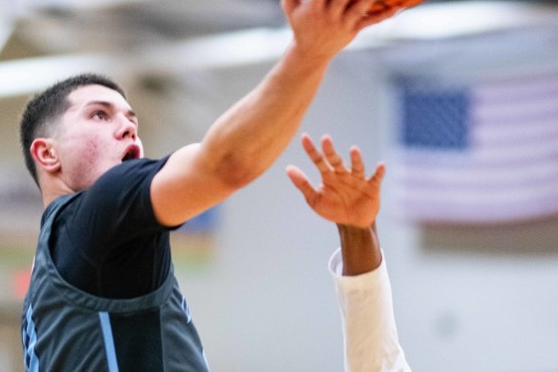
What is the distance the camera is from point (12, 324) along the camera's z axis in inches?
838

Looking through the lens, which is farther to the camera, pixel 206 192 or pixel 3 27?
pixel 3 27

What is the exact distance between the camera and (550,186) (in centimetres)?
1674

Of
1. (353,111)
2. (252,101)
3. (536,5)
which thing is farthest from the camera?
(353,111)

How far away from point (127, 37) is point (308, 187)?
52.7 ft

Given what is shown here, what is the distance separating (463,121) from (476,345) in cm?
284

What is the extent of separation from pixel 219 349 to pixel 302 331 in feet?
4.33

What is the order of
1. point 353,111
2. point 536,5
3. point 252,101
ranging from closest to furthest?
point 252,101 < point 536,5 < point 353,111

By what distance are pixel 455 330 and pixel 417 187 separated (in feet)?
6.77

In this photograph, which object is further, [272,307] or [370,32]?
[272,307]

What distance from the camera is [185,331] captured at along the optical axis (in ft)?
10.7

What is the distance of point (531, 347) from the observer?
1767 centimetres

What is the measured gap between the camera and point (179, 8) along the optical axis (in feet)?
65.8

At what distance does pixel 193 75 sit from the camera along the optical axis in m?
20.3

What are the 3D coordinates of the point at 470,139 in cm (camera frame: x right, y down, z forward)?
(222, -54, 1716)

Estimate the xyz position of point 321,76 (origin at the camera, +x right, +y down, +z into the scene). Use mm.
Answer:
(83, -216, 2920)

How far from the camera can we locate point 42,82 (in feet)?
56.9

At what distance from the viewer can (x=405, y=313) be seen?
18.5 meters

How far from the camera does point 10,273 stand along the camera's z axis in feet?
68.8

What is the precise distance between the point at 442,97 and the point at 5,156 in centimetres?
670

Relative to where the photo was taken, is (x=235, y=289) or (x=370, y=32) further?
(x=235, y=289)

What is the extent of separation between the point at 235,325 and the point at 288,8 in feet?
55.2

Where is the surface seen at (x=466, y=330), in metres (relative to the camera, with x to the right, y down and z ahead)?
(2.30, 1.78, 18.12)
